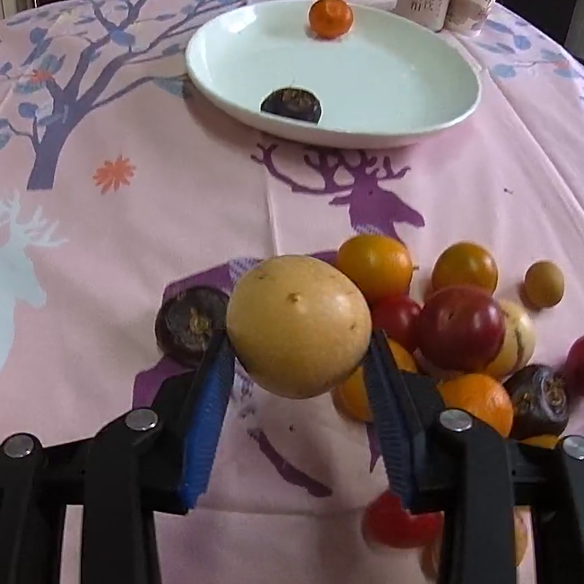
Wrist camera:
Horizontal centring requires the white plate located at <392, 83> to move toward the left.
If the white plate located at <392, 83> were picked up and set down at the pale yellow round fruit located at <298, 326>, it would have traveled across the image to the left.
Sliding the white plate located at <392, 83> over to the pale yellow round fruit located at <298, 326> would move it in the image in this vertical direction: down.
